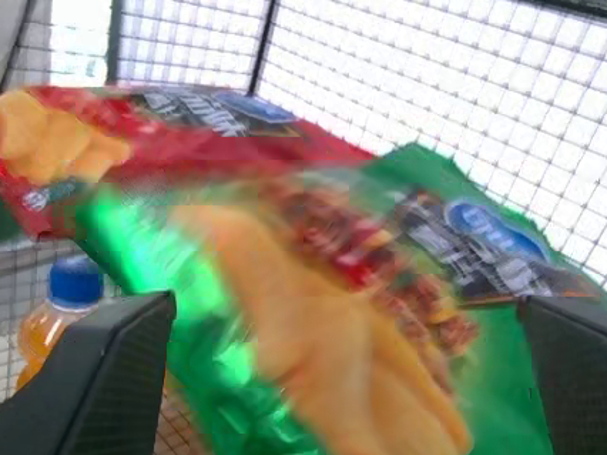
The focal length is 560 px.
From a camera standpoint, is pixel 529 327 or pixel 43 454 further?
pixel 529 327

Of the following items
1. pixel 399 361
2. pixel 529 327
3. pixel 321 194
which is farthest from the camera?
pixel 321 194

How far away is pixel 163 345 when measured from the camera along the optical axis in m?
0.09

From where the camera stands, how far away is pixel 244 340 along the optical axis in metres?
0.13

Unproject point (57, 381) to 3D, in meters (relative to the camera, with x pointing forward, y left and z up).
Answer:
(0.067, 0.030, -0.019)

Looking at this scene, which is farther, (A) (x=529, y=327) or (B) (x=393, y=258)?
(B) (x=393, y=258)

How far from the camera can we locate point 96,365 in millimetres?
70

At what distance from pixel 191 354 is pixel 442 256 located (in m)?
0.09

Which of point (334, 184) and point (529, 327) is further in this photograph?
point (334, 184)

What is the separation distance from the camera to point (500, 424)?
5.71 inches

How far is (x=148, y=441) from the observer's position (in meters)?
0.08

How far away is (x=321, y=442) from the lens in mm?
117

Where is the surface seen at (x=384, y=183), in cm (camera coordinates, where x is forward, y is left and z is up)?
(22.1, -3.1, 1.7)

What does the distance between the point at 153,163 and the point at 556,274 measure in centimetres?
14.9

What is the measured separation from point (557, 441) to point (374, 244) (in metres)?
0.10

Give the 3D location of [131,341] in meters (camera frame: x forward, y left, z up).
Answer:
(0.079, 0.024, -0.016)

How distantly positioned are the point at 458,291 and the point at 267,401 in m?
0.08

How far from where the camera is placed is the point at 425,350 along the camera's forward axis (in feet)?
0.49

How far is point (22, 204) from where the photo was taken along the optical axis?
0.18 metres

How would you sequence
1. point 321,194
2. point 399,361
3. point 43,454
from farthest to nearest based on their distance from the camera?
point 321,194 > point 399,361 > point 43,454

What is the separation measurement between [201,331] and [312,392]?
3.2 centimetres

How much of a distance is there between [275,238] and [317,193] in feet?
0.13

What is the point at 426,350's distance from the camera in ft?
0.49
